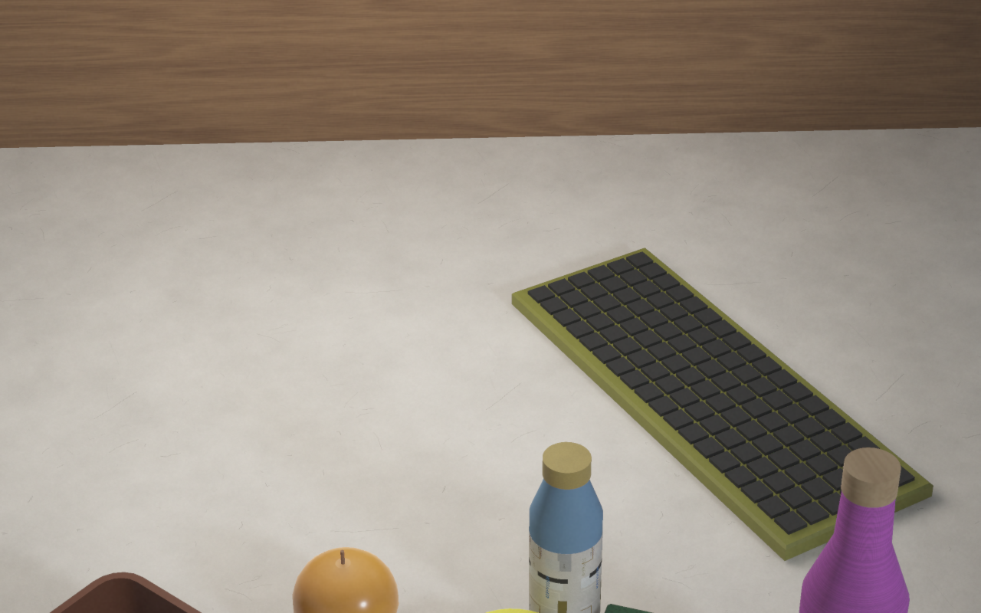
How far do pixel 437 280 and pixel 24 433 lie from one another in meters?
0.361

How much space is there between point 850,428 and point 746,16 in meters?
0.474

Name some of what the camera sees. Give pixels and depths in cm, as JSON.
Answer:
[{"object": "bottle", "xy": [565, 535], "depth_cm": 119.4}]

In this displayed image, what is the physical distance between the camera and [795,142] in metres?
1.786

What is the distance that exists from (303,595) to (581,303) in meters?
0.418

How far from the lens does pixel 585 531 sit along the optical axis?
1196 mm

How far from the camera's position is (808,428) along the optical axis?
4.638 ft

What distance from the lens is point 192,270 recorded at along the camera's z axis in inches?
63.87

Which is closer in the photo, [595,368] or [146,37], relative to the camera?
[595,368]

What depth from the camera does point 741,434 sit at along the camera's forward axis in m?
1.413

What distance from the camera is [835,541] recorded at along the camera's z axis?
42.09 inches

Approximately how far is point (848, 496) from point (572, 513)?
205 mm

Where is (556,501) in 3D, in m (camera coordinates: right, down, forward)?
(0.040, 0.119, 1.190)

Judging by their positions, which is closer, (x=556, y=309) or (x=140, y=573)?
(x=140, y=573)

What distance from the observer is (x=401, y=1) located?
1.718m

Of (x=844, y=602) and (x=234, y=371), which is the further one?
(x=234, y=371)

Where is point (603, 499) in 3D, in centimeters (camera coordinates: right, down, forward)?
(8.0, 13.7, 137.7)

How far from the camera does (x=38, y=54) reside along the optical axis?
173.8cm
